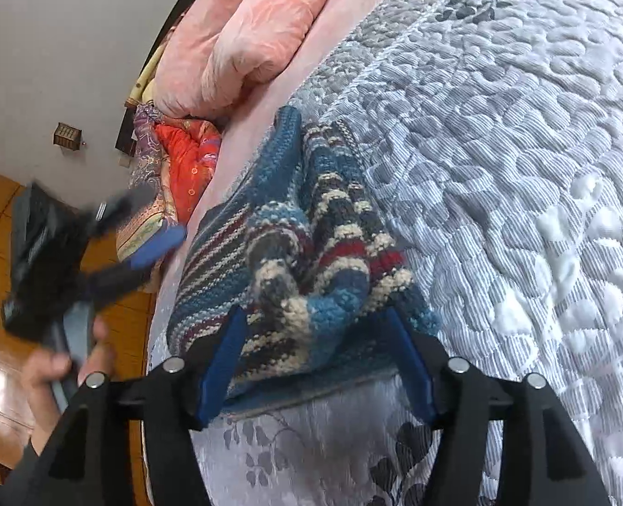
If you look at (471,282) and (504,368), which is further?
(471,282)

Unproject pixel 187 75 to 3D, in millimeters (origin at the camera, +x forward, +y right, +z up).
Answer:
(698, -391, 549)

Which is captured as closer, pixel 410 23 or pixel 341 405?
pixel 341 405

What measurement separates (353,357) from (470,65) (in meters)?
0.217

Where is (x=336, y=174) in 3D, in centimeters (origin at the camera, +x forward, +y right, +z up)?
(17.7, 1.6, 5.0)

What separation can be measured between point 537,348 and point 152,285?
47.17 inches

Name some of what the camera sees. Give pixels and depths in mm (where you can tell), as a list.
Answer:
- quilted bed (524, 169): 109 mm
- striped knit garment (298, 261)

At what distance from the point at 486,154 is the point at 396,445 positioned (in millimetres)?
167

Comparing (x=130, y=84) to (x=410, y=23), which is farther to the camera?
(x=130, y=84)

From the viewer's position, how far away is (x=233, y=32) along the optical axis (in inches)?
20.29

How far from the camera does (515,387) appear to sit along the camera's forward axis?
0.062 m

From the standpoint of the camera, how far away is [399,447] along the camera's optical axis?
0.395 feet

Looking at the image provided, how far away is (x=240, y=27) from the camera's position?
506mm

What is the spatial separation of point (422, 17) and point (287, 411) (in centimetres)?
40.6

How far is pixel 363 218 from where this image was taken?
0.500 feet

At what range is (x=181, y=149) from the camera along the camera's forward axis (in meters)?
0.798

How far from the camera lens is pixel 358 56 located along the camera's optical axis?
0.282m

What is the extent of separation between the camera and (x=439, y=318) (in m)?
0.126
